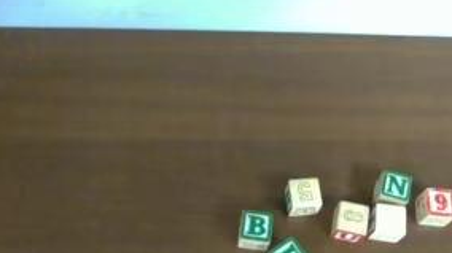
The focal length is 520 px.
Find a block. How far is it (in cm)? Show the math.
Pixel: (257, 220)
Endpoints: (254, 248), (258, 210)
Span in pixels = √((258 − 254)² + (248 − 210)²) = 38 px
Physical span ≈ 3.7 cm
Distance = focal length × physical span ÷ span in pixels = 520 × 3.7 ÷ 38 = 50.6 cm
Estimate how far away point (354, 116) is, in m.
0.596
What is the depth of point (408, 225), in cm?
54.5
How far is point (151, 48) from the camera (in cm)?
61.1
